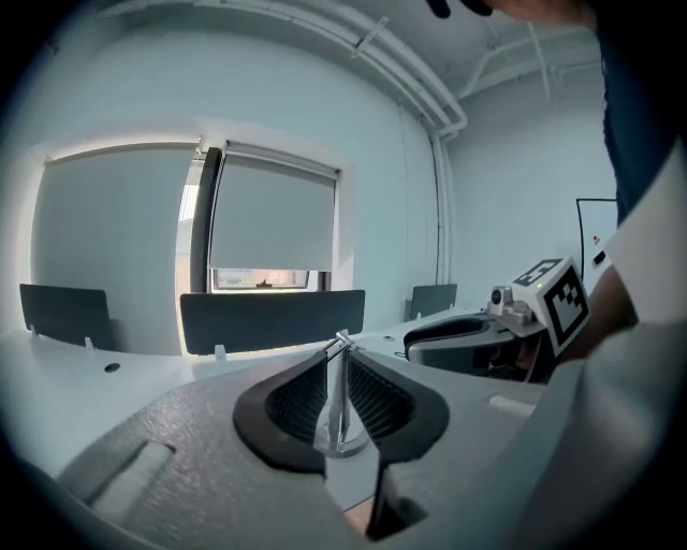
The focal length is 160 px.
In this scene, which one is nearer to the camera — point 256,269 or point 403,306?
point 256,269

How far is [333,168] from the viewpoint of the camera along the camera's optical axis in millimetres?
981

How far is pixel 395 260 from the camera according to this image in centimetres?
110.2

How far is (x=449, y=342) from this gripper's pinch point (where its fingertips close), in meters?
0.087

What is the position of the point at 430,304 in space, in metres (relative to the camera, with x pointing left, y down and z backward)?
(-0.714, 0.251, -1.185)

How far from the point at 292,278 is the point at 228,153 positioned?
0.957 m

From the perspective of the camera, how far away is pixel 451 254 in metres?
1.454

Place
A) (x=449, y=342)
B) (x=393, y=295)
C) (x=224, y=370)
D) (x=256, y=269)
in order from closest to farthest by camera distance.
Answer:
(x=449, y=342) → (x=224, y=370) → (x=256, y=269) → (x=393, y=295)

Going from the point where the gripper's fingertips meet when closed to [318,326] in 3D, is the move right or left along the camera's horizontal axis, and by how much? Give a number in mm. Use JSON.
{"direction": "left", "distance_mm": 113}

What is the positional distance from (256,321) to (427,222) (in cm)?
151.2

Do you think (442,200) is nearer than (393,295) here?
No

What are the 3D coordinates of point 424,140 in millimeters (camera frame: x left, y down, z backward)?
(-915, -1470, -1370)

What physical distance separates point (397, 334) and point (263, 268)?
0.832 meters

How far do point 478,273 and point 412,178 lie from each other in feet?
3.717

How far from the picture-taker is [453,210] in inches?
58.15

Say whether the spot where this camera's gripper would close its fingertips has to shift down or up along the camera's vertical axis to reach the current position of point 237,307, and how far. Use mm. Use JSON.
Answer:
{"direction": "down", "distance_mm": 74}

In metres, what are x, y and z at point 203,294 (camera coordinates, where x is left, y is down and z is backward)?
(0.487, 0.076, -0.467)

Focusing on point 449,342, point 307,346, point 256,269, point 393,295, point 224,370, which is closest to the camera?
point 449,342

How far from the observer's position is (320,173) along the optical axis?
37.28 inches

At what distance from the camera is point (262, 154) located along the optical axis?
0.740 m

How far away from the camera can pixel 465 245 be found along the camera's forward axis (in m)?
1.455

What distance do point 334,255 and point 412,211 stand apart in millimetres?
759

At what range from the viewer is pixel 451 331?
175 mm

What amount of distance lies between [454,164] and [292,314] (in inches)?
88.73

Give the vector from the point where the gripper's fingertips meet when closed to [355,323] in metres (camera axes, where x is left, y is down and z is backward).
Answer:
(-0.066, 0.209, -0.702)

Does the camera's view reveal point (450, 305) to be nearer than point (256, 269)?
No

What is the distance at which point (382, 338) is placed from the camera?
811mm
